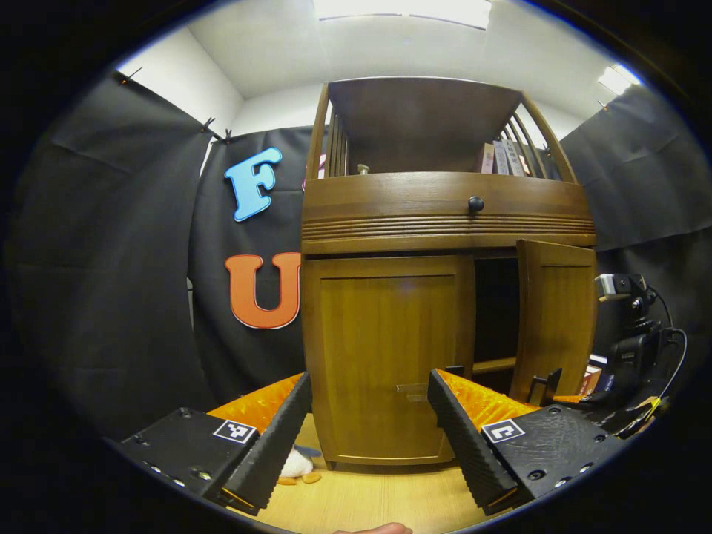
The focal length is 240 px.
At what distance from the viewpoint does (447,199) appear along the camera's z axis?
1.002 ft

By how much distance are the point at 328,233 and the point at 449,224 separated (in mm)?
167

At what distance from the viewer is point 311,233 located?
32.5 centimetres

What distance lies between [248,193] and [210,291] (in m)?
0.39

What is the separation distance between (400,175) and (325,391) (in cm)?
39.0

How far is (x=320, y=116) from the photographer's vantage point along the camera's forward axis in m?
0.39

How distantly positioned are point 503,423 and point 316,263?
0.29 m

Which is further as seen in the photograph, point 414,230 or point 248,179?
point 248,179

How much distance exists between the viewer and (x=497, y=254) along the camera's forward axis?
0.29 m

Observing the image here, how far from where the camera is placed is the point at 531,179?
11.33 inches

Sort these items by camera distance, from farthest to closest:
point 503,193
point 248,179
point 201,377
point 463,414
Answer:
point 248,179 → point 201,377 → point 503,193 → point 463,414

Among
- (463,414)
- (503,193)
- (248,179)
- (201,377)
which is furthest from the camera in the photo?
(248,179)

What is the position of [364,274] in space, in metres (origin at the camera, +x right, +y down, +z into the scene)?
(0.011, 0.012, 0.316)

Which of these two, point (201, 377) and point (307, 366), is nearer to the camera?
point (307, 366)

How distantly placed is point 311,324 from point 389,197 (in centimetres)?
23.0

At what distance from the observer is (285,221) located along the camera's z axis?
0.73m

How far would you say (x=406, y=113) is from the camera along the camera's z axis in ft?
1.74

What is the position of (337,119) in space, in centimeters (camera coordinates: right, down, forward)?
(-6.3, -47.3, 55.1)

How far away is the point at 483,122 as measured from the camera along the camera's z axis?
0.51 m

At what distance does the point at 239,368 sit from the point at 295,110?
140.9 centimetres

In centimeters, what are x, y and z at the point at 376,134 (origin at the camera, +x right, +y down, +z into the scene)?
(5.3, -46.5, 62.6)

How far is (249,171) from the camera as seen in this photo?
2.451 ft

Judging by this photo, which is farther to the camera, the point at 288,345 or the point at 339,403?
the point at 288,345
